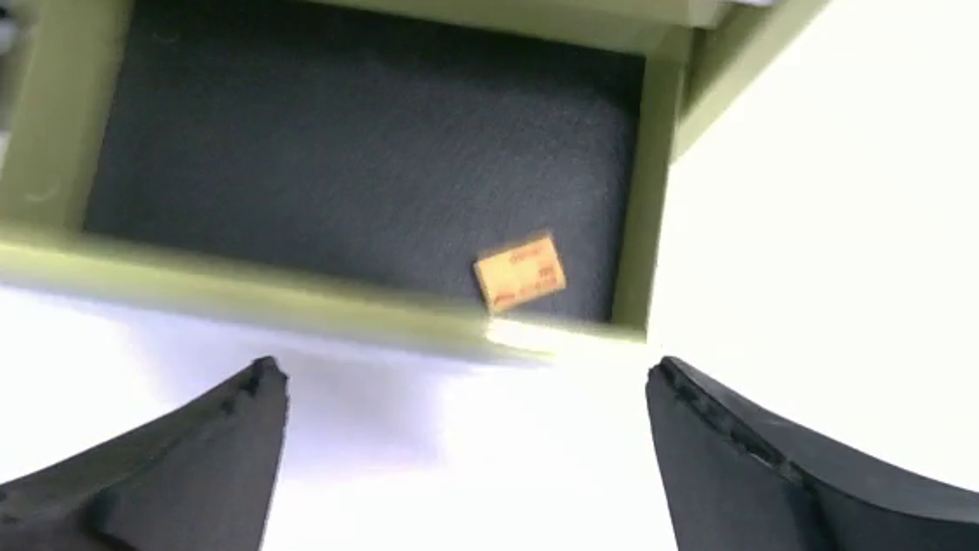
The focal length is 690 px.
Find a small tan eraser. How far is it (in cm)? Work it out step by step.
Location: (519, 273)
Edge pixels: (481, 287), (558, 260)
Span in the image = sqrt((558 - 481)**2 + (287 - 260)**2) = 82 px
Real span ~ 3.3 cm
Distance = focal length * real span / span in the image = 690 * 3.3 / 82 = 27.8 cm
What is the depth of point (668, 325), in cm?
29.0
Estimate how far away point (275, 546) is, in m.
0.265
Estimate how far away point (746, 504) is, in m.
0.096
